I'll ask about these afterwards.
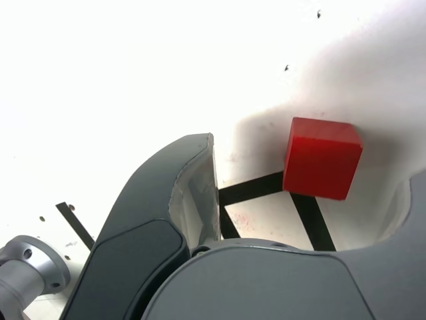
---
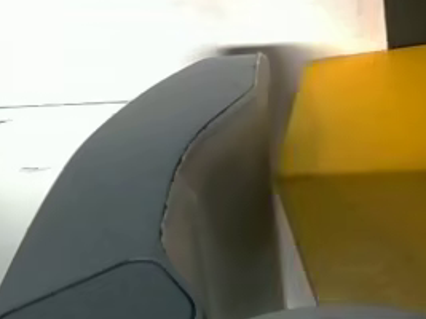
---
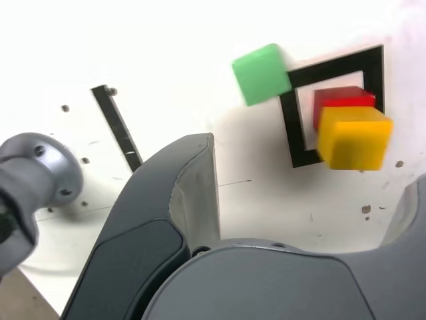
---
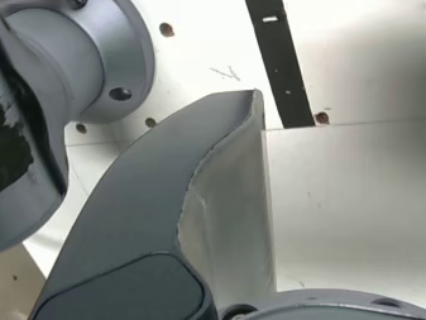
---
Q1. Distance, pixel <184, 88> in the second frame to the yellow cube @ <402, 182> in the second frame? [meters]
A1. 0.041 m

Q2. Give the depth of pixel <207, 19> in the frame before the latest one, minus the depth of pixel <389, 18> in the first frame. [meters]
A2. 0.087 m

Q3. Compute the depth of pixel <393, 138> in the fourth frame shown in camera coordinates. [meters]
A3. 0.274 m

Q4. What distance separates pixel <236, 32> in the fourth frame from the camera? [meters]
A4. 0.270 m

